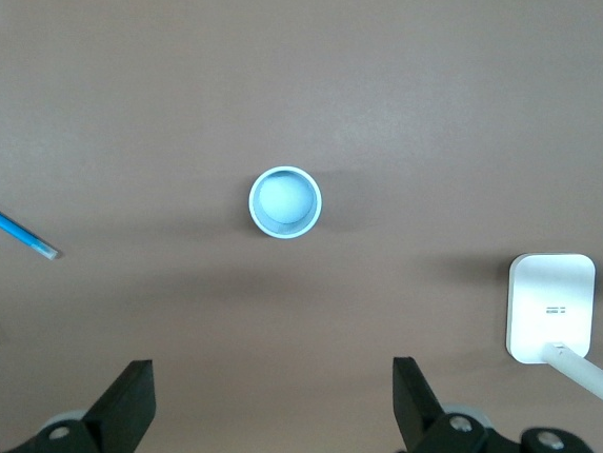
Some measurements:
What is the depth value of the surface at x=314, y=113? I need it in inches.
Roughly 22.8 inches.
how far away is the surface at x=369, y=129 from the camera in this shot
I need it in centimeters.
Roughly 58.1 centimeters.
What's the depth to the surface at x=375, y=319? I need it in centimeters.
Roughly 62.5 centimeters.
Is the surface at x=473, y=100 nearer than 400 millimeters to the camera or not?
No.
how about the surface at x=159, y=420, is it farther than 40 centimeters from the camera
Yes.
